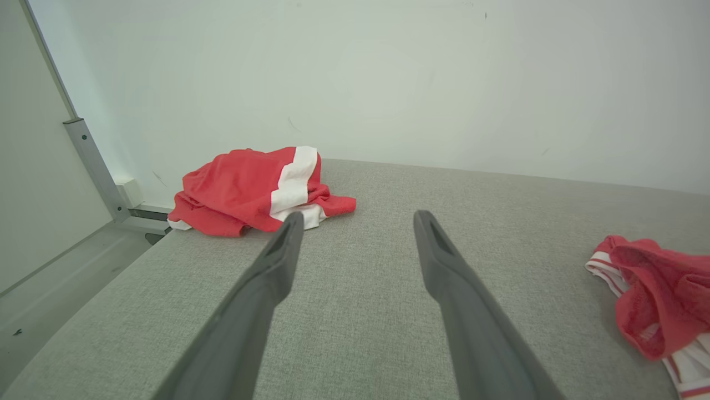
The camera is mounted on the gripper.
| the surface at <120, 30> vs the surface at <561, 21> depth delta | 6.3 inches |
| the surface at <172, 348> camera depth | 7.9 inches |
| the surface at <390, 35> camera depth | 20.8 inches |
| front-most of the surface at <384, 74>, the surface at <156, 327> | The surface at <156, 327> |
